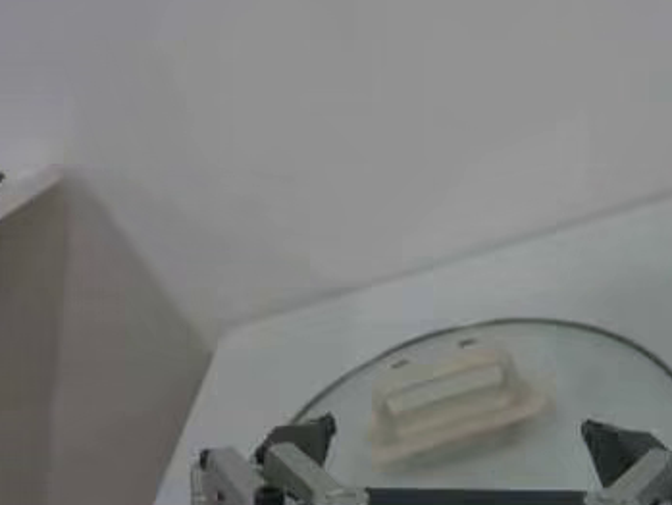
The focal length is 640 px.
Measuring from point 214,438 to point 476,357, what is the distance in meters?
0.230

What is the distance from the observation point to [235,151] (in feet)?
1.990

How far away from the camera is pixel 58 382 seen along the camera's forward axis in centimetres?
71.6

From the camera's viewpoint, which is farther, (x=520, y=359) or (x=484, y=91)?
(x=484, y=91)

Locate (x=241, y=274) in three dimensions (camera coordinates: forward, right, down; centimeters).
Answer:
(65.5, -9.1, 2.3)

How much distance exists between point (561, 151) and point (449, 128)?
0.109 meters

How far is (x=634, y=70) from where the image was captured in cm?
54.5

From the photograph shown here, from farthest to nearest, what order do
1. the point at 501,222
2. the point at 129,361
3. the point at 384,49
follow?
the point at 129,361 > the point at 501,222 > the point at 384,49

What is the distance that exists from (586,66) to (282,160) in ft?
0.955

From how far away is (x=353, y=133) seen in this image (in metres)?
0.591

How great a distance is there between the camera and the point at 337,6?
0.550 meters

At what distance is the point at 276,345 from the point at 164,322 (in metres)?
0.148

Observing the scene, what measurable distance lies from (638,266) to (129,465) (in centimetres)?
59.4

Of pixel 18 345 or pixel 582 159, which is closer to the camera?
pixel 582 159

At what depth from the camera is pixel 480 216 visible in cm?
61.0

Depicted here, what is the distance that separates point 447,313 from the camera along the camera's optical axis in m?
0.537

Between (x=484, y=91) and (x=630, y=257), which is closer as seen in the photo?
(x=630, y=257)

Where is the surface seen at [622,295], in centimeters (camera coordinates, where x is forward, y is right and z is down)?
(46.7, 22.4, 3.4)

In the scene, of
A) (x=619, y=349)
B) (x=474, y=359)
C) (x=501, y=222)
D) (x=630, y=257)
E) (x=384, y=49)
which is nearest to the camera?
(x=474, y=359)

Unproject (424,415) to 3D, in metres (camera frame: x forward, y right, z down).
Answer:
(0.368, 0.053, 0.096)

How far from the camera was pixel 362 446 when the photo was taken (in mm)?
418

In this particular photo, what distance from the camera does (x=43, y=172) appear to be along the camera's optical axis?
1.960ft

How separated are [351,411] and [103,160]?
339mm
